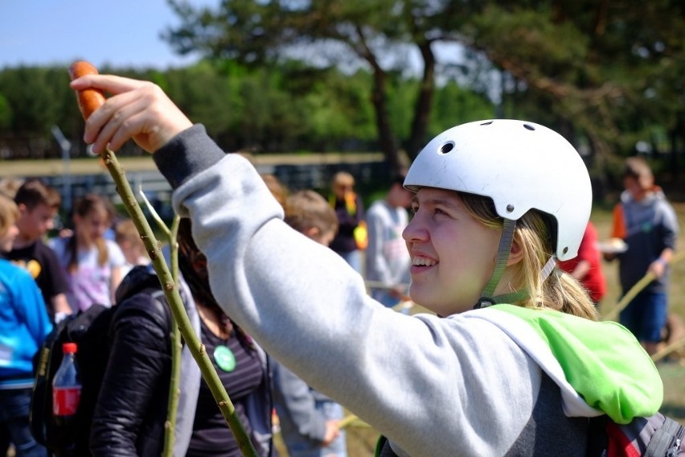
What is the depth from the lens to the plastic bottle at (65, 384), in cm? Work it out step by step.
Edges: (66, 342), (66, 425)
True size across the line of sight ≈ 27.3 cm
Apparent size = 425 - 342 = 83 px
Focal length ≈ 740 px
Depth = focal length · true size / apparent size = 740 · 27.3 / 83 = 243.4 cm
